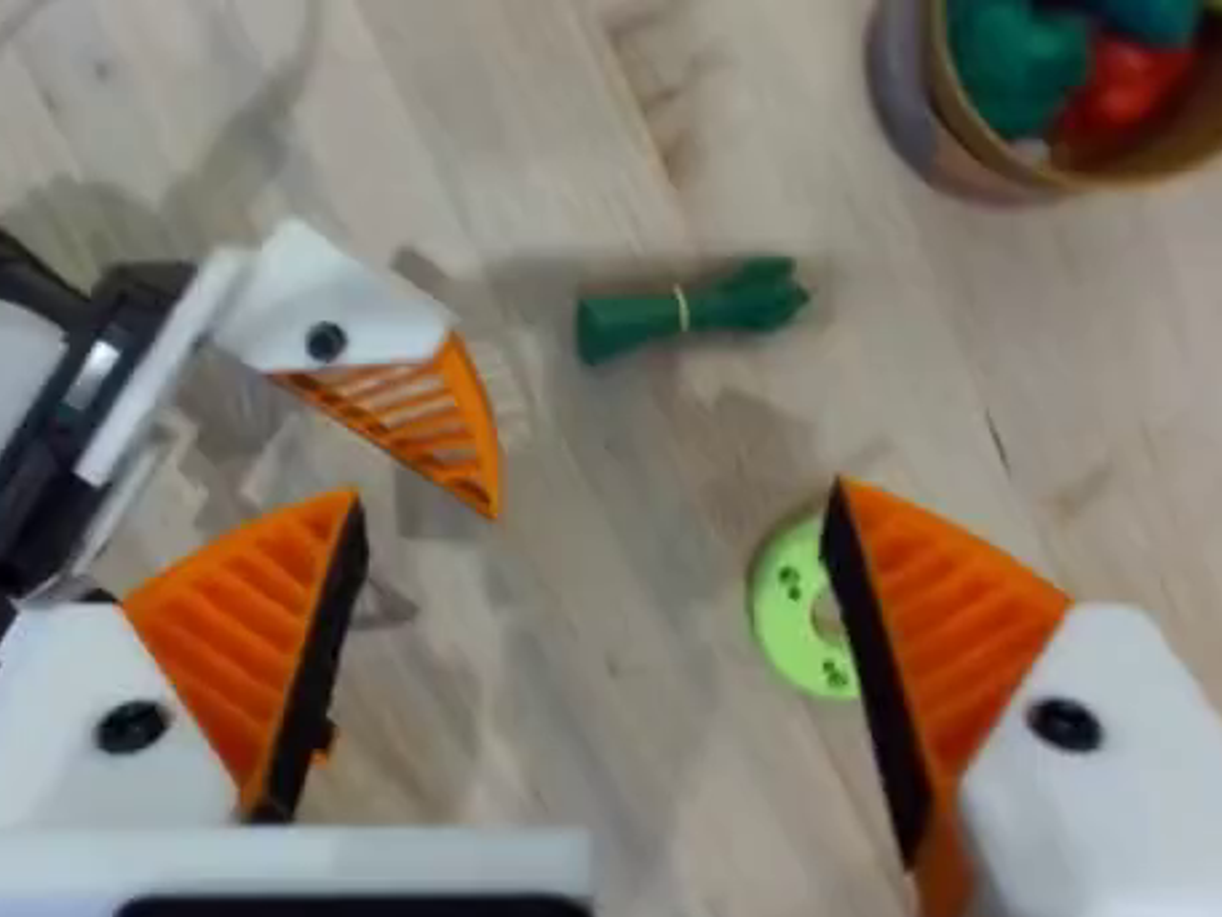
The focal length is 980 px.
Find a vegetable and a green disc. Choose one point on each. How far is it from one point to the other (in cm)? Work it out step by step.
Vegetable: at (693, 311), depth ≈ 42.2 cm
Green disc: at (792, 602), depth ≈ 45.2 cm
Offset in the image plane ≈ 13.9 cm
Depth offset = 45.2 - 42.2 = 3.0 cm
Distance = √(offset in the image plane² + depth offset²) = √(13.9² + 3.0²) = 14.2 cm
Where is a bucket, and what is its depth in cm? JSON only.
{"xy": [1084, 78], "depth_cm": 37.2}
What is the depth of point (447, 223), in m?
0.434
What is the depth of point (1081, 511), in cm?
47.0
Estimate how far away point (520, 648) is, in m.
0.474
